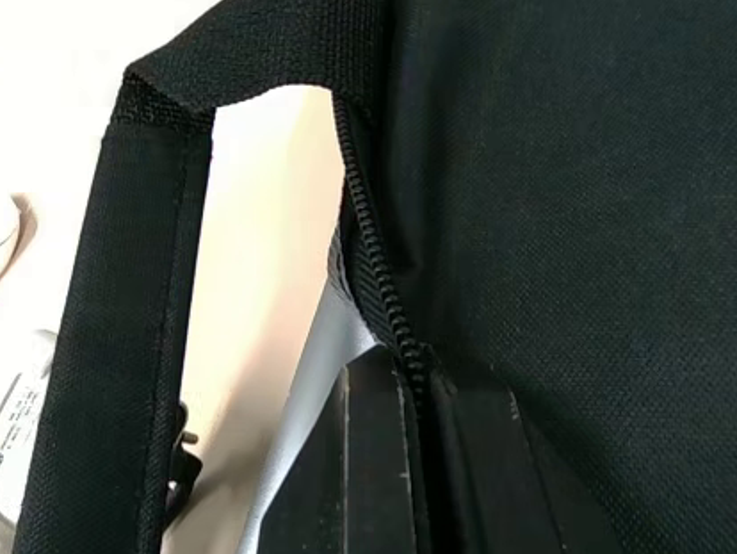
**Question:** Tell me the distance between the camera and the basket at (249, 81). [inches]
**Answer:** I don't see the basket anywhere in the frame.

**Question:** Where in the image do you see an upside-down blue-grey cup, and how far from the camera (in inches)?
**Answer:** I can't find the upside-down blue-grey cup in this picture.

